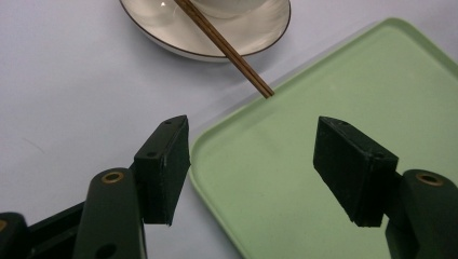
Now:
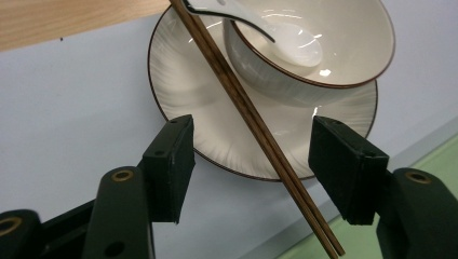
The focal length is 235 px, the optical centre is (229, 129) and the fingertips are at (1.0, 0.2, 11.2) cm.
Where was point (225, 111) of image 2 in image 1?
[182, 28]
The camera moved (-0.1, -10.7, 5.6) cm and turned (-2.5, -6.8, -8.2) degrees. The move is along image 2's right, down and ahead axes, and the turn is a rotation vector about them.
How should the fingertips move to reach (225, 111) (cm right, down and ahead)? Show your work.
Same point in image 1: (182, 28)
Lens distortion: small
Corrected for the turn = (182, 28) rotated by (2.5, 6.8, 8.2) degrees = (225, 13)
Shift in y = 13 - 111 = -98 px
Pixels from centre = 13 - 129 = -116 px
Depth = (focal length * move down - pixels from centre * move ahead) / shift = (235 * (-10.7) - (-116) * 5.6) / (-98) = (-2514.5 - (-649.6)) / (-98) = -1864.9 / (-98) = 19.0 cm
Right of the camera = (x - centre x) * depth / focal length = (225 - 229) * 19.0 / 235 = -0.3 cm
Down from the camera = (y - centre y) * depth / focal length = (111 - 129) * 19.0 / 235 = -1.5 cm
Offset = (right, down, depth) - fingertips = (-0.3, -1.5, 19.0) - (1.0, 0.2, 11.2) = (-1.3, -1.7, 7.8) cm
If I closed now, would that point be between the fingertips? no
